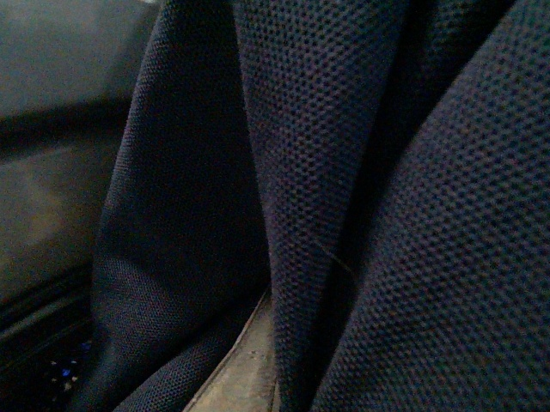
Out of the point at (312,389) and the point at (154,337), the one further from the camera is the point at (154,337).
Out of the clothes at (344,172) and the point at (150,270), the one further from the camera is the point at (150,270).
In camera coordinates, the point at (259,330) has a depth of 7.0 centimetres.
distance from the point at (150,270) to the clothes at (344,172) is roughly 5.9 centimetres
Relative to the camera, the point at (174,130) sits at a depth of 7.4 centimetres.
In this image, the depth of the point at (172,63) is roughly 6.8 centimetres.
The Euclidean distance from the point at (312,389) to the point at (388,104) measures 5.4 centimetres.
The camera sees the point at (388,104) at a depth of 5.6 centimetres.
